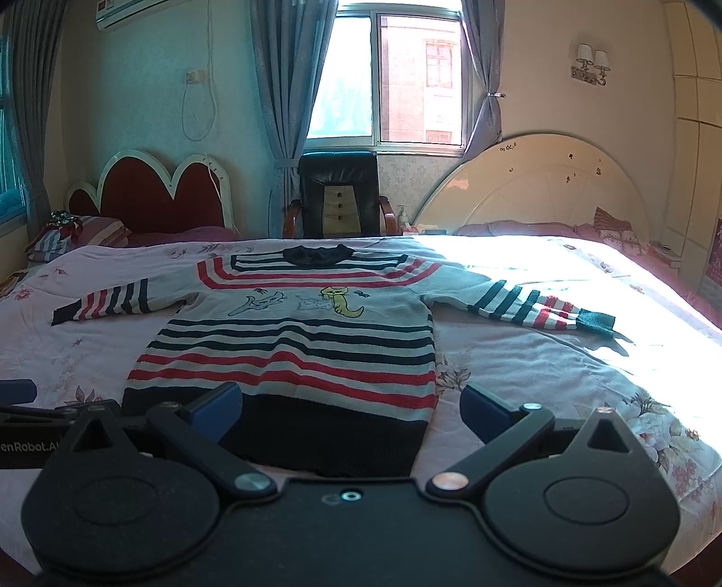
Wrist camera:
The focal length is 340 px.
Judging by eye, the spot at (x=531, y=88) is 61.9 inches from the camera.
Judging by eye, the chair @ (x=339, y=199) is 73.8 inches from the camera.
Judging by eye, the spot at (x=145, y=250) is 33.3 inches from the camera.
Judging by eye, the spot at (x=527, y=225) is 76.6 inches from the camera.
Judging by eye, the spot at (x=608, y=361) is 16.8 inches from the camera.
Judging by eye, the spot at (x=469, y=366) is 17.5 inches from the camera.
The spot at (x=208, y=59) is at a depth of 59.9 inches.
From where the picture was taken, the spot at (x=326, y=305) is about 22.9 inches away.
